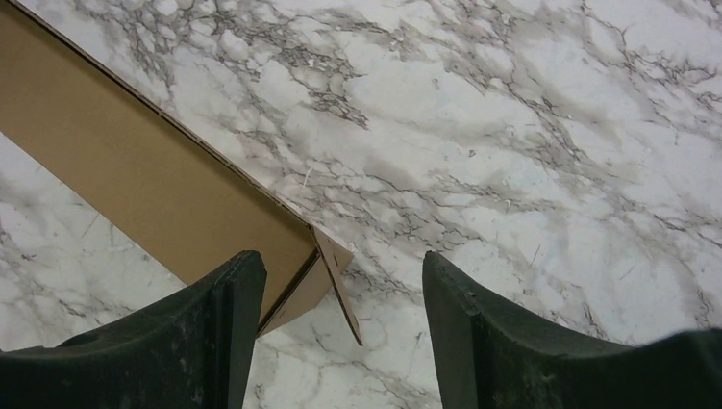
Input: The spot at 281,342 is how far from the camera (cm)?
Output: around 37.4 cm
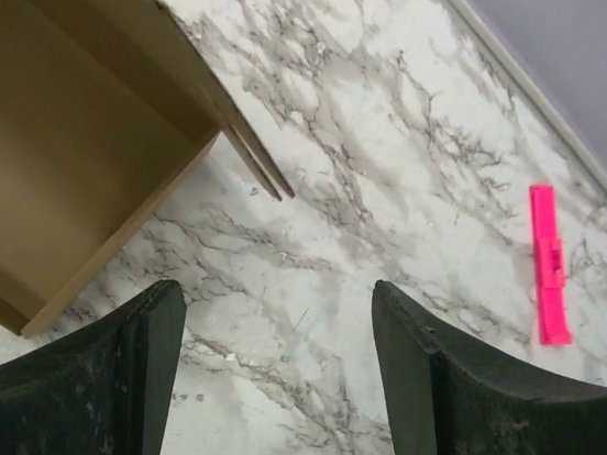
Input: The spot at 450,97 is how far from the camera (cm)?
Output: around 47.4 cm
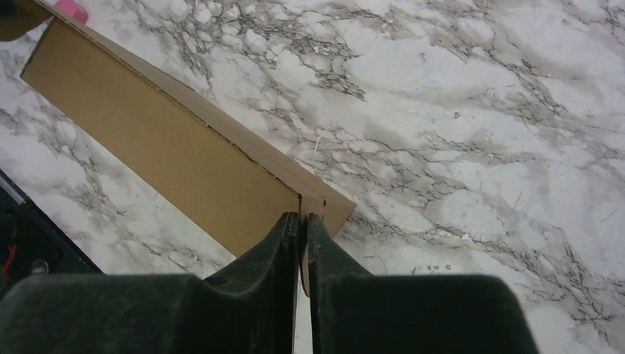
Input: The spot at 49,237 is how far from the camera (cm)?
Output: around 44.1 cm
